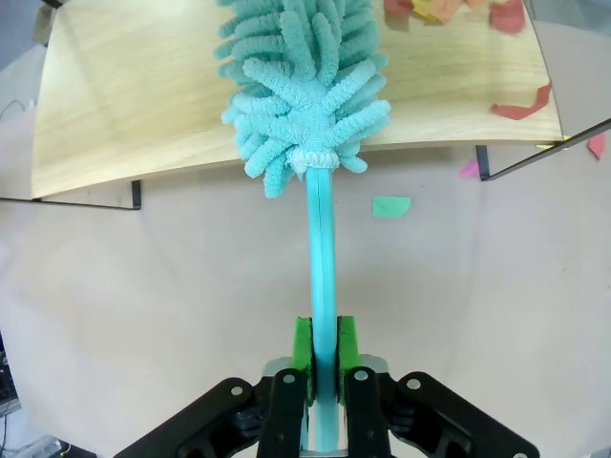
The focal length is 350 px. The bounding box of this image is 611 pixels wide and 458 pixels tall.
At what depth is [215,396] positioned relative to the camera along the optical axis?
0.095 metres

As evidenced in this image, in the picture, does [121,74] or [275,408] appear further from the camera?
[121,74]

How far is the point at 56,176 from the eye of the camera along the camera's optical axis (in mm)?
223

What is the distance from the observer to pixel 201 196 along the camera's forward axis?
14.73 inches

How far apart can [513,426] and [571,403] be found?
0.296 feet

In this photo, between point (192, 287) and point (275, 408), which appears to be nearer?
point (275, 408)

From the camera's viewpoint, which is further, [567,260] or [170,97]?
[567,260]

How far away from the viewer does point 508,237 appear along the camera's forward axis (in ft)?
1.053

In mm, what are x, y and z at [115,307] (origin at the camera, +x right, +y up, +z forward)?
(-247, -94, 400)

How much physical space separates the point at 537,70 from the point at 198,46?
224 millimetres

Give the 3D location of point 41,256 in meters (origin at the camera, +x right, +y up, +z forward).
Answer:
(-0.405, -0.030, 0.423)

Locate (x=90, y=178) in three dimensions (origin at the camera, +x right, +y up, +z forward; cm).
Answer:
(-15.7, 4.2, 21.7)

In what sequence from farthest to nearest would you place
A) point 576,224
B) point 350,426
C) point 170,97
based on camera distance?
1. point 576,224
2. point 170,97
3. point 350,426

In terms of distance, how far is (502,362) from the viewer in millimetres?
326

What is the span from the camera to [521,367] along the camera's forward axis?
0.322 meters

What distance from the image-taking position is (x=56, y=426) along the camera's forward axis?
1.453 ft

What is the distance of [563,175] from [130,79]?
0.431m

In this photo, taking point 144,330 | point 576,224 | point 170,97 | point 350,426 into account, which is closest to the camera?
point 350,426

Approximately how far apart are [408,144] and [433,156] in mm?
166

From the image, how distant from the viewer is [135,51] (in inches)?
8.26

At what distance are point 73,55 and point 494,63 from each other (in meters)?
0.324

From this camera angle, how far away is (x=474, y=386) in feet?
1.091

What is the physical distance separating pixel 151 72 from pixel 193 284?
0.243 m
